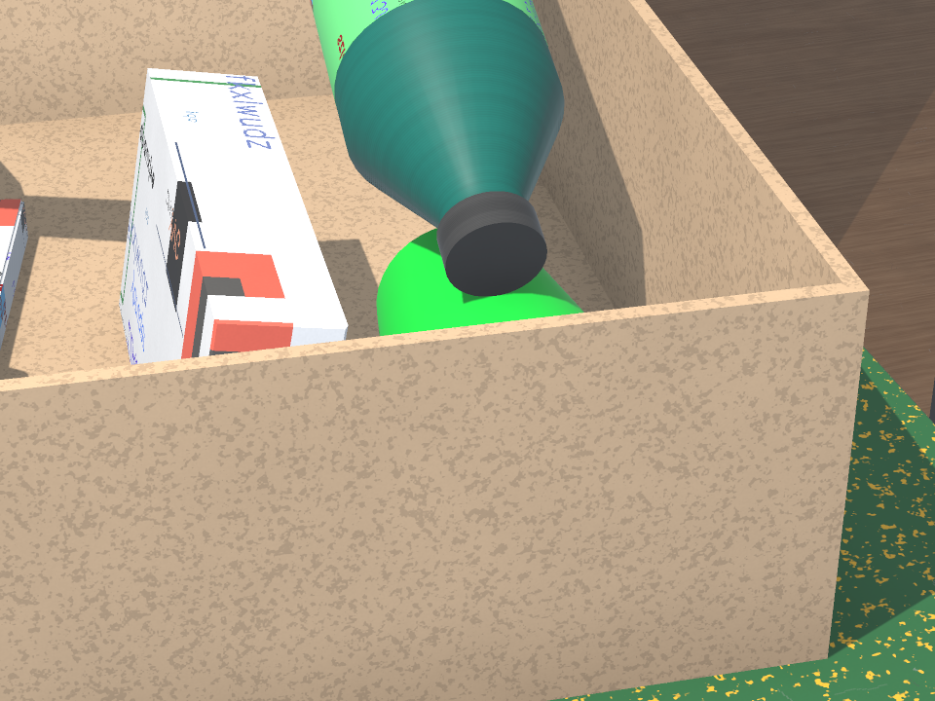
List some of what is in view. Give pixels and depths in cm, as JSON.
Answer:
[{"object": "bottle", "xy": [450, 122], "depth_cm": 64.6}]

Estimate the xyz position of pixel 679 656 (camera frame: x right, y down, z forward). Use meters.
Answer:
(0.059, 0.085, 0.614)

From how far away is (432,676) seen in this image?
59.8cm

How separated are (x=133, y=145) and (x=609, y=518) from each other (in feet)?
1.245

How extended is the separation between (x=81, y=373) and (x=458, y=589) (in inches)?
4.72

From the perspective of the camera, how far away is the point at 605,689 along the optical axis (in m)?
0.614

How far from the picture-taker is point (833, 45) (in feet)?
9.063

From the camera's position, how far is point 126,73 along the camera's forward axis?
2.998ft

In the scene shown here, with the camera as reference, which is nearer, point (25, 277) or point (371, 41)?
point (371, 41)

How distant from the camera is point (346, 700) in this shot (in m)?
0.595

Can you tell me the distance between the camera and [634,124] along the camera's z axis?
29.00 inches

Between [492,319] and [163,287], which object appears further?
[163,287]

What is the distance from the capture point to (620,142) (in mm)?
755

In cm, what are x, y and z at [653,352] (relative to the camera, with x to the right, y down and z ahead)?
(4.7, 0.1, 56.0)

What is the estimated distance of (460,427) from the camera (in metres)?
0.558

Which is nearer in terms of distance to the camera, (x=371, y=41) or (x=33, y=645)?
(x=33, y=645)

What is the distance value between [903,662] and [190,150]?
0.263m

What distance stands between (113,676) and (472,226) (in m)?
0.161
